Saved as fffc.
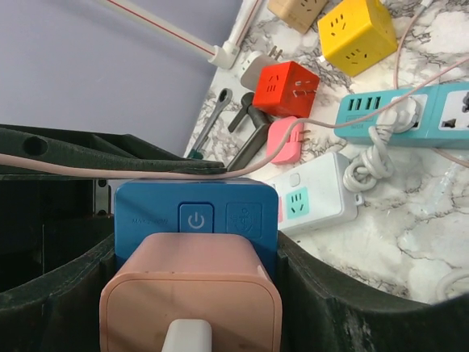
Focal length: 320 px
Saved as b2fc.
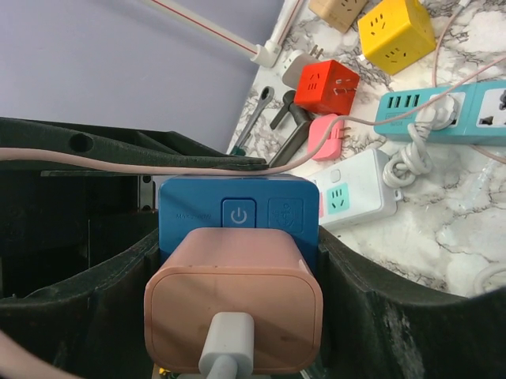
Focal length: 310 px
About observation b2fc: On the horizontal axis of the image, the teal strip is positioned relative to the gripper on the right.
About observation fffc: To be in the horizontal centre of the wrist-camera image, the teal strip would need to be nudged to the left.
